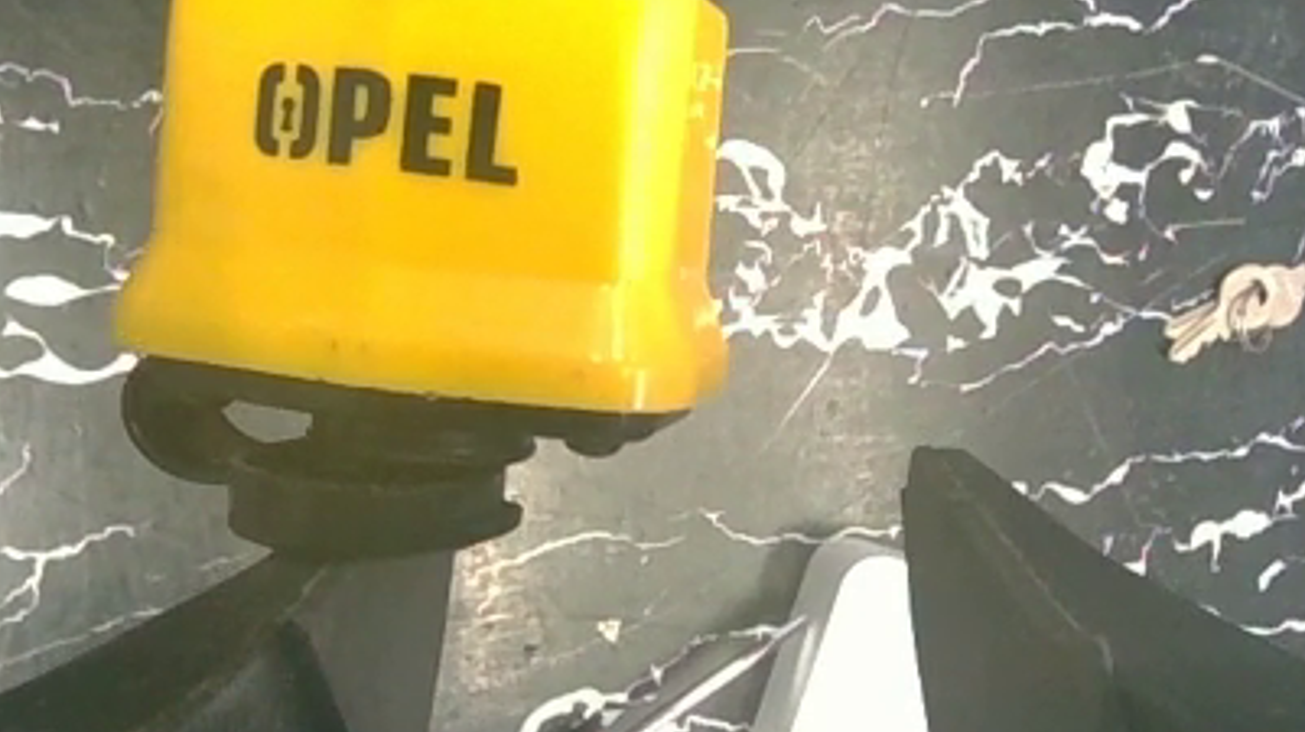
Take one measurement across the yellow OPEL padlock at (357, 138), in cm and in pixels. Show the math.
True size ≈ 4.4 cm
Endpoints: (161, 138), (714, 138)
Size in pixels = 714 - 161 = 553 px
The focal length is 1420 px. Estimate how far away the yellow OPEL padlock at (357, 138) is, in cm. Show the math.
Distance = focal length · true size / size in pixels = 1420 · 4.4 / 553 = 11.3 cm
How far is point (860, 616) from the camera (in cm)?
36.7
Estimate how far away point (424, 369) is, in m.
0.105
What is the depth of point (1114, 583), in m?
0.102
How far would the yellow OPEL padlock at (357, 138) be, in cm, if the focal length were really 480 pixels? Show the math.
Distance = focal length · true size / size in pixels = 480 · 4.4 / 553 = 3.8 cm
